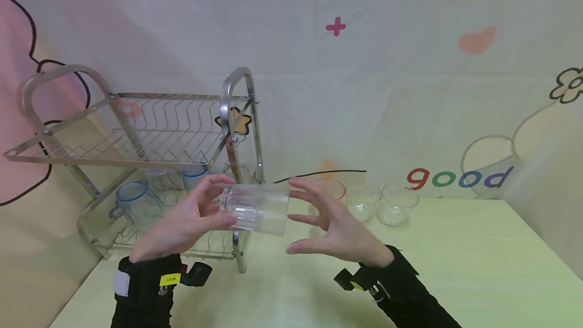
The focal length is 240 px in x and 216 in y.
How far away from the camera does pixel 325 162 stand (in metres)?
0.616

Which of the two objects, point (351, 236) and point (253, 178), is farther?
point (253, 178)

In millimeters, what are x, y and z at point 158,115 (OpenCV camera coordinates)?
(-279, -112, 491)

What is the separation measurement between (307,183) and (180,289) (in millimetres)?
385

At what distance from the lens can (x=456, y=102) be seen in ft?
1.671

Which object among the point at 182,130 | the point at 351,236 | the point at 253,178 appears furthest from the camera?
the point at 253,178

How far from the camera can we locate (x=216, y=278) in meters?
0.489

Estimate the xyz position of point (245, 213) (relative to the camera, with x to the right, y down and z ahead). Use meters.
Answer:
(-0.064, 0.077, 0.326)

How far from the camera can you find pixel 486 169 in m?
0.616

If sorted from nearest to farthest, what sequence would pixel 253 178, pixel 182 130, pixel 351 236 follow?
pixel 351 236
pixel 182 130
pixel 253 178

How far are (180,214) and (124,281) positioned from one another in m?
0.104

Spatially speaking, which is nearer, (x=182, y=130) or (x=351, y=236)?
(x=351, y=236)

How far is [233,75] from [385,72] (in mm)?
308

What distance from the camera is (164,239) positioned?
29.7 centimetres

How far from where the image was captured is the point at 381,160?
612 millimetres

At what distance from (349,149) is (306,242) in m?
0.346

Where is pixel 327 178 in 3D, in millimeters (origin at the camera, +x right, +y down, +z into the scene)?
(97, 42, 644)

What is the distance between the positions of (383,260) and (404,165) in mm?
376

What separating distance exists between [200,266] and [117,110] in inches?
16.49

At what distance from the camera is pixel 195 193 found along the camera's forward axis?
0.323m

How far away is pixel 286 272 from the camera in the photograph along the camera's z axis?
1.597ft

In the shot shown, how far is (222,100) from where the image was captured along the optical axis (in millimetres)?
329
